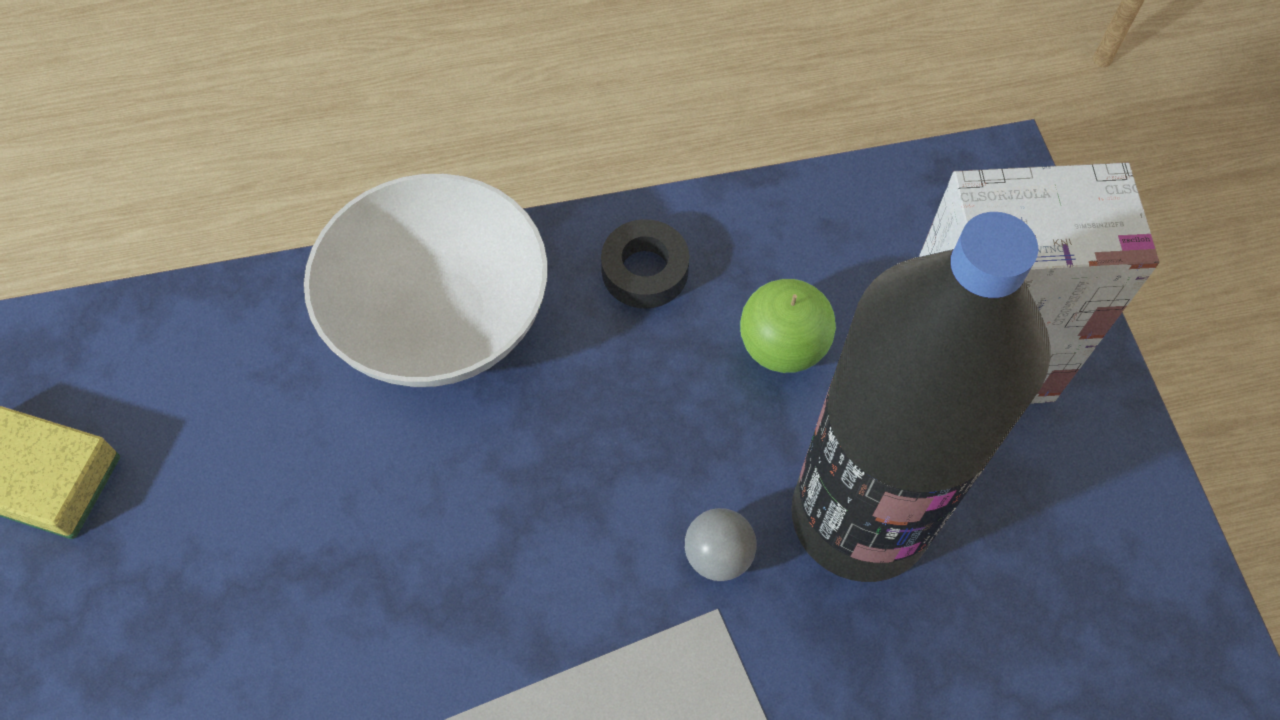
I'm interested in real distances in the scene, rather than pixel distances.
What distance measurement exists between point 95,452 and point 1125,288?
0.609 m

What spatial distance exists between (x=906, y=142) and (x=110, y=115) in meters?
1.298

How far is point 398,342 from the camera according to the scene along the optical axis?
30.81 inches

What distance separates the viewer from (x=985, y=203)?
630mm

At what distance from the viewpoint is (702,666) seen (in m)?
0.691

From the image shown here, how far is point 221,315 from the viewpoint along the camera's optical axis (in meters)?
0.797

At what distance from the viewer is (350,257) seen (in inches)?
30.99

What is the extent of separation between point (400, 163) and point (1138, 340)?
103.5 cm

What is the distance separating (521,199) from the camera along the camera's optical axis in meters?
1.647

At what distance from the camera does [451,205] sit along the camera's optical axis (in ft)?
2.626

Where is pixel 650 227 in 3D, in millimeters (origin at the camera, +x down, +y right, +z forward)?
(-91, 7, 807)

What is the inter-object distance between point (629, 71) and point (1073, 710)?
4.168ft

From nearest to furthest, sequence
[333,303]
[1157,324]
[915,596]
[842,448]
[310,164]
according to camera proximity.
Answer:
1. [842,448]
2. [915,596]
3. [333,303]
4. [1157,324]
5. [310,164]

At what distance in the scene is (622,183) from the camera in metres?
1.660

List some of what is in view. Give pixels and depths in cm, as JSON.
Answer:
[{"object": "bowl", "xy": [426, 279], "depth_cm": 80.5}, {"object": "bottle", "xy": [921, 399], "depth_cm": 50.4}]

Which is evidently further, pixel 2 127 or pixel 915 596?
pixel 2 127

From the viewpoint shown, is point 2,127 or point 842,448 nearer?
point 842,448

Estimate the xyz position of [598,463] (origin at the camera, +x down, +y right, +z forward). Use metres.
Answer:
(0.066, -0.026, 0.749)
